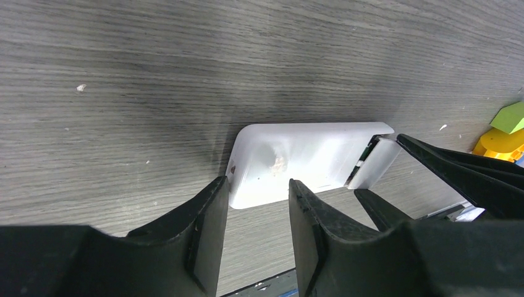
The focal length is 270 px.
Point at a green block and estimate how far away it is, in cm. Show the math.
Position in the image: (508, 120)
Endpoints: (504, 107), (513, 132)
Apparent size = √((513 − 504)² + (132 − 107)²) = 27 px
Real size ≈ 3.2 cm
Distance from the camera = focal length × real size / apparent size = 270 × 3.2 / 27 = 32.0 cm
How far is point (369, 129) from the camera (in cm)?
18.7
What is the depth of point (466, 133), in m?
0.325
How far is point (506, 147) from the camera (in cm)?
33.8
